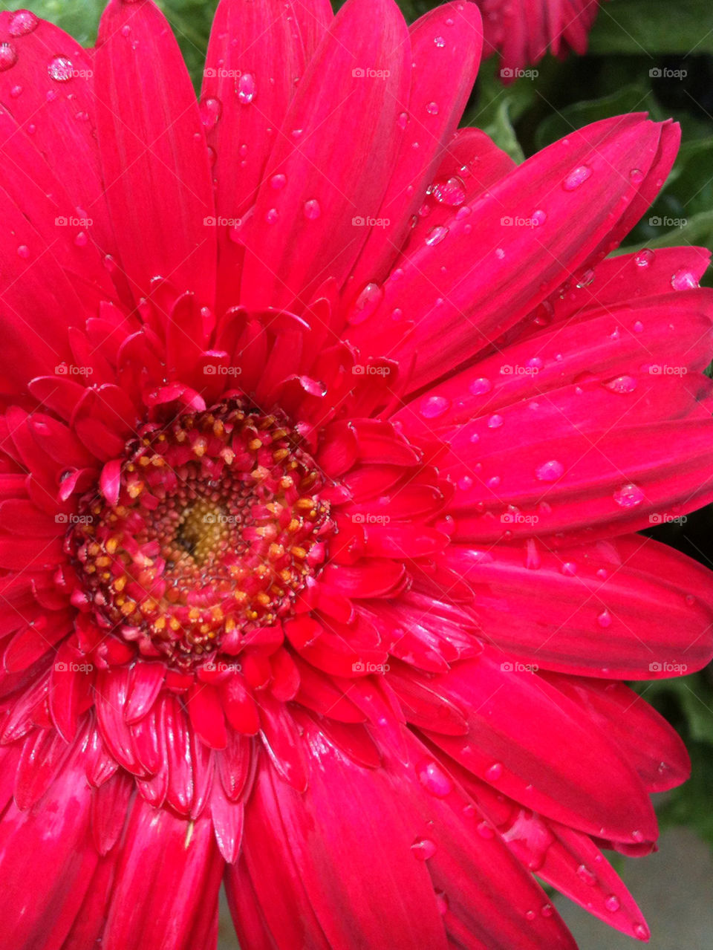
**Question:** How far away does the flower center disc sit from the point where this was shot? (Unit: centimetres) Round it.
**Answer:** 12

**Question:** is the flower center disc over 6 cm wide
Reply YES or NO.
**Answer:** NO

